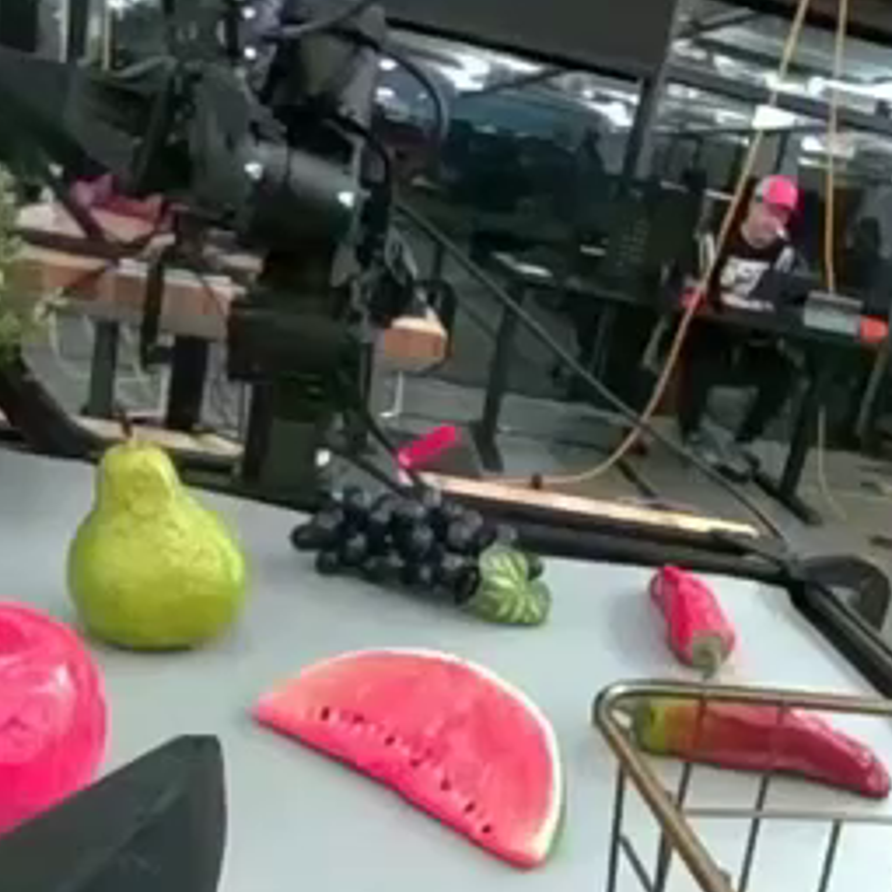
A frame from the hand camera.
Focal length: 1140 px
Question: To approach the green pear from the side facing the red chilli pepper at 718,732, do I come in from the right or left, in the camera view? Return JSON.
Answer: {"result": "right"}

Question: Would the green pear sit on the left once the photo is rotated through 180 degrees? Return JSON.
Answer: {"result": "no"}

